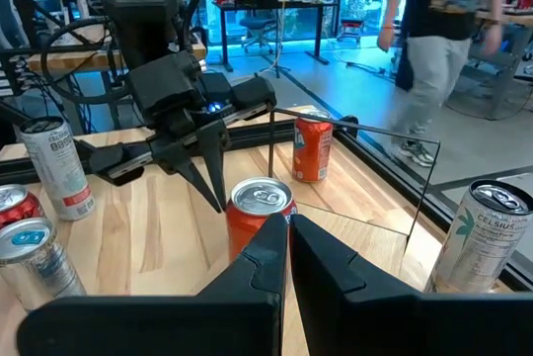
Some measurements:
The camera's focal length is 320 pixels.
Setting something down next to the pale can seen at (26, 252) but not between the pale can seen at (26, 252) and the orange can seen at (314, 132), which side of the pale can seen at (26, 252) should it go, left or right? -> left
Nudging the orange can seen at (314, 132) sideways with fingers on its right side in the camera's view: away from the gripper or toward the gripper? -> toward the gripper
Would the pale can seen at (26, 252) sit on the left once the photo is rotated through 180 degrees? -> no
